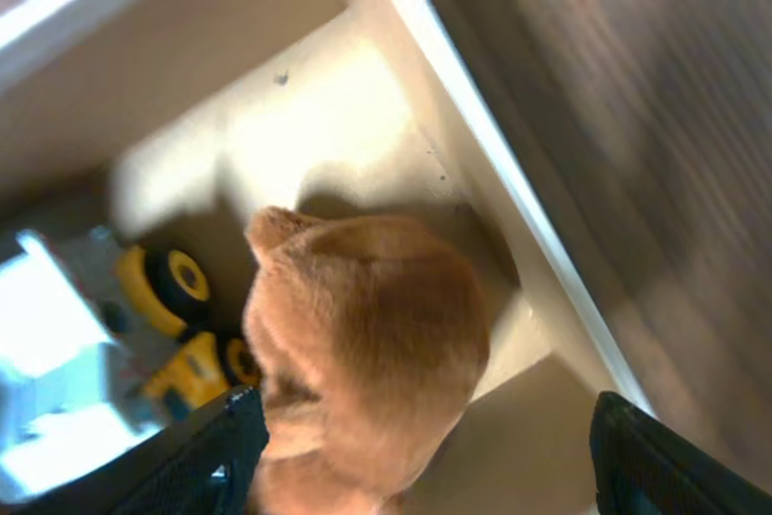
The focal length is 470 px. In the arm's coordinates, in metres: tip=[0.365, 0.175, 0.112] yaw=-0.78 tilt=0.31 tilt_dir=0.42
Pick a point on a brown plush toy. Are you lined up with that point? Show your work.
Brown plush toy: pixel (366, 334)
Going straight down, the gripper lands at: (404, 348)
Offset right in the picture ≈ -0.011 m
Offset up in the picture ≈ 0.006 m
Picture right, in the arm's axes = (cos(yaw), sin(yaw)) = (cos(-0.78), sin(-0.78)) = (0.711, -0.703)
Picture up, in the arm's axes = (-sin(yaw), cos(yaw)) = (0.703, 0.711)
Move = offset right · picture right + offset up · picture up = -0.011 · (0.711, -0.703) + 0.006 · (0.703, 0.711) = (-0.004, 0.012) m
Goal = tip + move = (0.365, 0.175) + (-0.004, 0.012) = (0.361, 0.187) m
Length of the move = √((-0.004)² + 0.012²) = 0.013 m
Lined up (within 0.02 m)? 0.013 < 0.02, so yes
